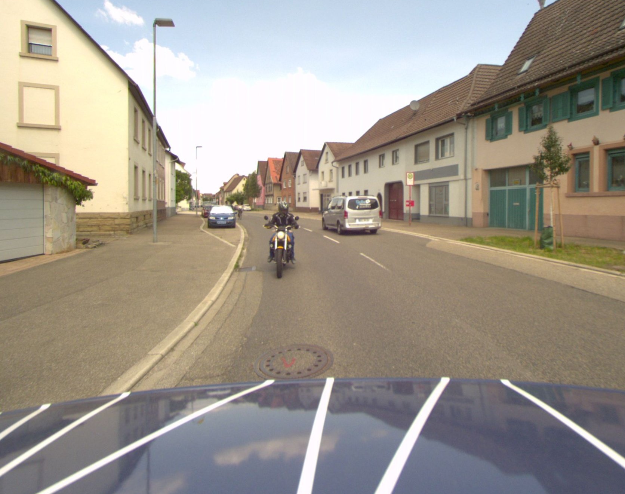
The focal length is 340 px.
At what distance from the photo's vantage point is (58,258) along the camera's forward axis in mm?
10237

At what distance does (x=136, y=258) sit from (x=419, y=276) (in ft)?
26.7

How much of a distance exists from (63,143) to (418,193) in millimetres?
19897

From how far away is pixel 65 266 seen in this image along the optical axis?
364 inches

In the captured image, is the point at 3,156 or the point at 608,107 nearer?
the point at 3,156

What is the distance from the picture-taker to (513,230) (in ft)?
50.2

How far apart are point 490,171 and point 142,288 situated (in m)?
15.7

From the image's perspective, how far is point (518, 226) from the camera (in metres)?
15.0

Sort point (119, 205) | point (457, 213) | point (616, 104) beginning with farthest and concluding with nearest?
point (457, 213) → point (119, 205) → point (616, 104)

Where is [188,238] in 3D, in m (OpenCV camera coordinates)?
(-5.62, -0.45, 16.01)

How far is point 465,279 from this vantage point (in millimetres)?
7023

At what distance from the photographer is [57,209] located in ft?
33.2

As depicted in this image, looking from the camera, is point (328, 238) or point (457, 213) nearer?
point (328, 238)

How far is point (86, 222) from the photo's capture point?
15323mm

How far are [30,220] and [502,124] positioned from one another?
60.0 feet

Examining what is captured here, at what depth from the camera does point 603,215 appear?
10.9 metres

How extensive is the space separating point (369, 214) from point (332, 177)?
25.8 meters

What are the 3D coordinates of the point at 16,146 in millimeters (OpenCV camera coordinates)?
(-12024, -4170, 14232)

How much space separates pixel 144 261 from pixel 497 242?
1148cm

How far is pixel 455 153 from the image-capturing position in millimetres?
18097

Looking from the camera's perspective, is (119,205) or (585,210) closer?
(585,210)

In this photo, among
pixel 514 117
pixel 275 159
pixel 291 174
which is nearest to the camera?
pixel 514 117

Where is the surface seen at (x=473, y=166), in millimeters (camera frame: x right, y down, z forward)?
(8489, -4201, 16945)
